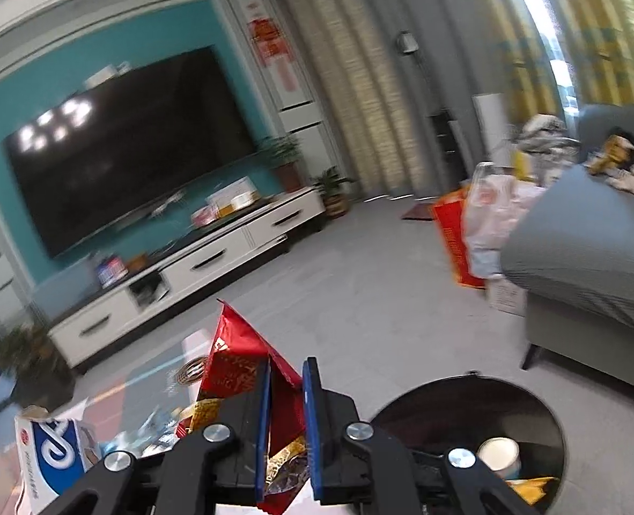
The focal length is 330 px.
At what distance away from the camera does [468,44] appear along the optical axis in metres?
1.41

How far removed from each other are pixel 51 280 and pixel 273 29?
2.53 m

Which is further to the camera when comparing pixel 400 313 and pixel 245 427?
pixel 400 313

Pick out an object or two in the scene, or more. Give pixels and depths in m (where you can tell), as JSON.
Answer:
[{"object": "black trash bin", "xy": [471, 409], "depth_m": 0.338}, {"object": "TV cabinet", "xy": [198, 270], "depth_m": 1.974}, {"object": "grey sofa", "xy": [627, 259]}]

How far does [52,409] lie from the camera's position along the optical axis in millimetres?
1306

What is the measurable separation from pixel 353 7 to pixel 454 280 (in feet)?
6.46

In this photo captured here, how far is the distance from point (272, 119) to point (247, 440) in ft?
8.61

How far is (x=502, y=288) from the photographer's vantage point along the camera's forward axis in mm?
956

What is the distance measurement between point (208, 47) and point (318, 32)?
0.87 metres

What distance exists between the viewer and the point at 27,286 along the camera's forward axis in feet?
5.19

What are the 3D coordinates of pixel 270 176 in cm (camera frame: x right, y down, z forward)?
(-34.5, -62.2, 245.4)

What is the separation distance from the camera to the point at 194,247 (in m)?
1.95

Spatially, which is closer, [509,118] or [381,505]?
[381,505]

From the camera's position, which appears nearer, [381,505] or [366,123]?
[381,505]

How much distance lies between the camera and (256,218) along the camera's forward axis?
7.060 ft

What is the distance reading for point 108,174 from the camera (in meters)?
1.80

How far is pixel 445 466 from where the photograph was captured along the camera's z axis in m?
0.06

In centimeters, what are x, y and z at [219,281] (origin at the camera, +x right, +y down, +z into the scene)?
(-63.4, 15.2, 209.3)
